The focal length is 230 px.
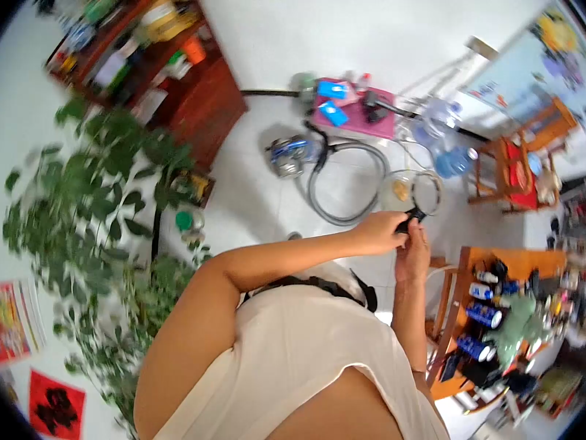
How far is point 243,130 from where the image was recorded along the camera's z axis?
55.71 inches

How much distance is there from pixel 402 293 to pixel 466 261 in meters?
0.61

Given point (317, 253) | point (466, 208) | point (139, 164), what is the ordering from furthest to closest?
point (466, 208)
point (139, 164)
point (317, 253)

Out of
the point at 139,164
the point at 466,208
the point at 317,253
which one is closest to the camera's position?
the point at 317,253

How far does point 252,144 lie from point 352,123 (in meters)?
0.67

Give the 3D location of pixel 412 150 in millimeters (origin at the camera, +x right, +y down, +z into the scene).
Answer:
(868, -492, 1411)

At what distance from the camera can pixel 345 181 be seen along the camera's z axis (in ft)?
4.41

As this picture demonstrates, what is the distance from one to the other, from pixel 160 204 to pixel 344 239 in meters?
1.55

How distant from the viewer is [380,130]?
121.3cm

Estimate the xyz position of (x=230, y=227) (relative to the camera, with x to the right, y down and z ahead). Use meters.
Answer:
(-0.426, 0.052, 1.498)

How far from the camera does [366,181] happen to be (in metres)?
1.43

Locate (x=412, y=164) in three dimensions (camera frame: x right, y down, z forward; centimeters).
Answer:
(83.7, -38.2, 139.1)

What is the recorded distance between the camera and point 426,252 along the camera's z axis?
358mm

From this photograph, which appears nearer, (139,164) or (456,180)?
(139,164)

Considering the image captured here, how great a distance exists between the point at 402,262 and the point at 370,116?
105.3cm

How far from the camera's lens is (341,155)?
1329mm

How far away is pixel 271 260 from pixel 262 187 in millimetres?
1190

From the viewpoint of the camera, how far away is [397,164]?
1379 millimetres

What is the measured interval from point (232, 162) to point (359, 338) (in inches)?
54.77

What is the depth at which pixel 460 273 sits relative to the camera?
71.5 cm

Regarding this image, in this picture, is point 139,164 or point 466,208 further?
point 466,208

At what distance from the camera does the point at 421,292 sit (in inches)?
13.55
